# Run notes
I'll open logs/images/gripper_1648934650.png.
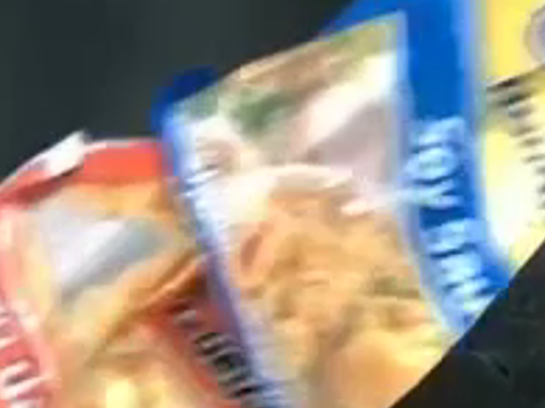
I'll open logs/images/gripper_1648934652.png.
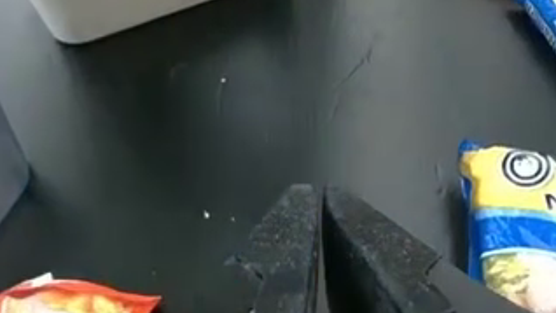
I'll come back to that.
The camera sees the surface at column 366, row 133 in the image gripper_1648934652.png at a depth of 320 millimeters.
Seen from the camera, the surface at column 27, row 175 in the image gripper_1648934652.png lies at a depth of 312 millimeters.
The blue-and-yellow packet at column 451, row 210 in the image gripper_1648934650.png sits 194 millimeters from the camera.
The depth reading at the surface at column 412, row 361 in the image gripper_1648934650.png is 197 millimeters.
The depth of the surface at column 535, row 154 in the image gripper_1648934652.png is 265 millimeters.
